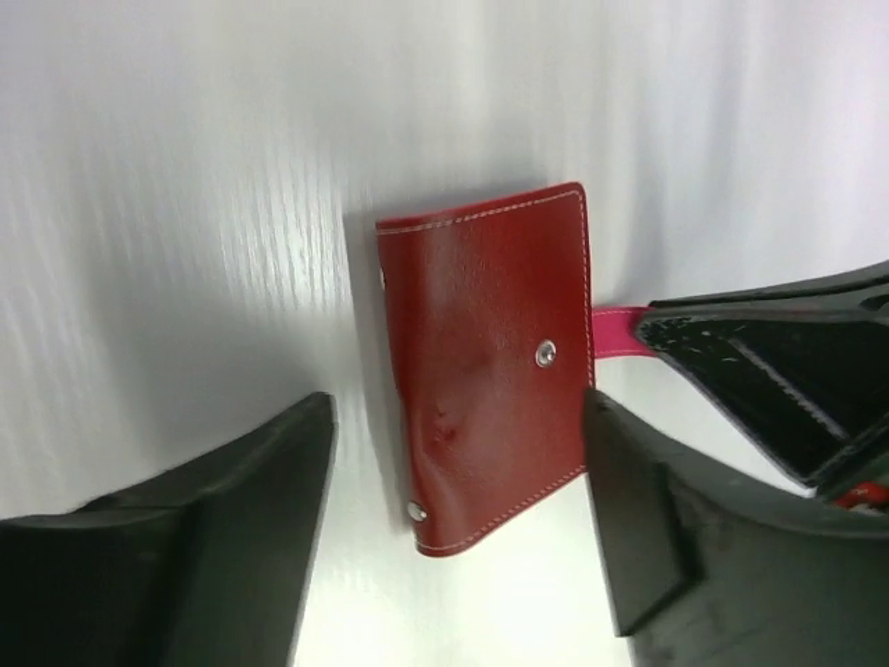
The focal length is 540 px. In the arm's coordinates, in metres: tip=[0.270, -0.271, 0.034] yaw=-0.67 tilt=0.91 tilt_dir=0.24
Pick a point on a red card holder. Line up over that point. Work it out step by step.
Red card holder: at (486, 281)
Spot straight below the gripper: (439, 397)
Error right in the picture ≈ 0.016 m
Error up in the picture ≈ 0.033 m
Picture right, in the arm's axes = (cos(yaw), sin(yaw)) = (cos(-0.67), sin(-0.67)) = (0.784, -0.621)
Picture up, in the arm's axes = (-sin(yaw), cos(yaw)) = (0.621, 0.784)
Move = error right · picture right + error up · picture up = 0.016 · (0.784, -0.621) + 0.033 · (0.621, 0.784) = (0.033, 0.016) m
New position = tip + move = (0.270, -0.271) + (0.033, 0.016) = (0.303, -0.255) m
Length of the move = √(0.033² + 0.016²) = 0.037 m
Lined up to begin with (within 0.02 m)? 0.037 ≥ 0.02, so no
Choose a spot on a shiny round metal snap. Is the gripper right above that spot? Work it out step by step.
Shiny round metal snap: at (545, 357)
Spot straight below the gripper: (439, 397)
Error right in the picture ≈ 0.041 m
Error up in the picture ≈ 0.006 m
Picture right, in the arm's axes = (cos(yaw), sin(yaw)) = (cos(-0.67), sin(-0.67)) = (0.784, -0.621)
Picture up, in the arm's axes = (-sin(yaw), cos(yaw)) = (0.621, 0.784)
Move = error right · picture right + error up · picture up = 0.041 · (0.784, -0.621) + 0.006 · (0.621, 0.784) = (0.036, -0.021) m
New position = tip + move = (0.270, -0.271) + (0.036, -0.021) = (0.306, -0.292) m
Length of the move = √(0.036² + (-0.021)²) = 0.042 m
Lined up (within 0.02 m)? 0.042 ≥ 0.02, so no
